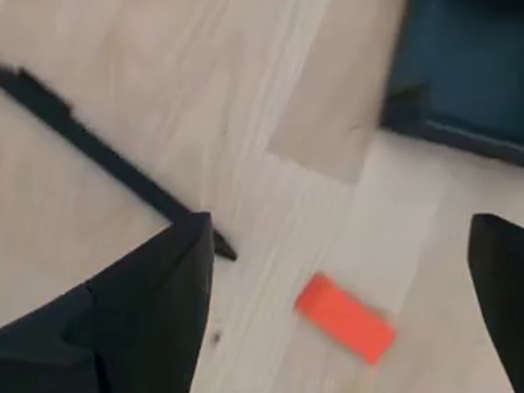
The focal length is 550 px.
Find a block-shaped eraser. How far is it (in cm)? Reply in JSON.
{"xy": [346, 318], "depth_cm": 26.9}
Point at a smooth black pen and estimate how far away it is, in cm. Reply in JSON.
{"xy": [104, 159], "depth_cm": 25.4}
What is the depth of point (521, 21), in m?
0.300
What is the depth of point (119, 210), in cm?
25.7
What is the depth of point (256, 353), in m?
0.263
